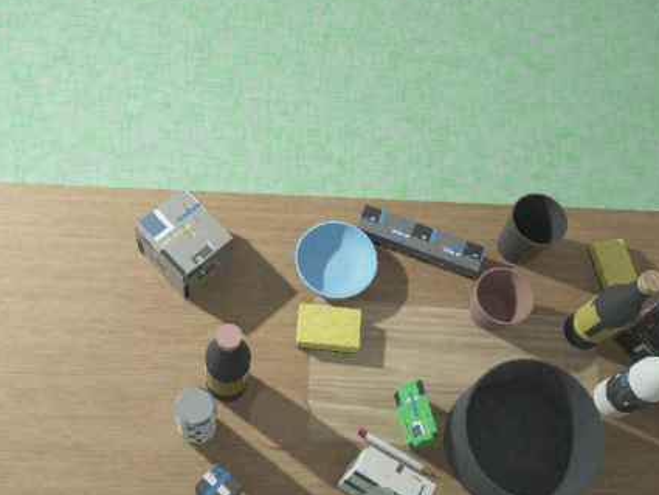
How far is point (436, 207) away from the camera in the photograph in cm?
133.6

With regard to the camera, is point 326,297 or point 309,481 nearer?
point 309,481

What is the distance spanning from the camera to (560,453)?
1192 millimetres

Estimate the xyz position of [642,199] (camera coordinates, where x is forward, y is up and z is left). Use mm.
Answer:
(2337, 140, -914)

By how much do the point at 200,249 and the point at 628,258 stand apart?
2.288 ft

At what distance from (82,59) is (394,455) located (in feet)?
5.258

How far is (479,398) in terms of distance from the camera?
47.64 inches

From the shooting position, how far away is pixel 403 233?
126.7cm

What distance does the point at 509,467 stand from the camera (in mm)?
1173

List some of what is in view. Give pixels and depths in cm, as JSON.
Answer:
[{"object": "can", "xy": [196, 415], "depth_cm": 101.7}, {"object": "box", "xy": [416, 415], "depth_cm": 111.6}, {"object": "sponge", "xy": [611, 263], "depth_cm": 130.8}, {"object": "cup", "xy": [535, 225], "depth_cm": 130.4}]

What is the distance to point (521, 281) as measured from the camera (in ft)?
4.016

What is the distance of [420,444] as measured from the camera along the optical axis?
3.731ft

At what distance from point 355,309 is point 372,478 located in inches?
11.87

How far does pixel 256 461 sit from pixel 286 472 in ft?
0.147

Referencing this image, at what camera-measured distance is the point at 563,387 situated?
1158 mm

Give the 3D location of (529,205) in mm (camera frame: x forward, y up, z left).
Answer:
(1270, 66, -317)
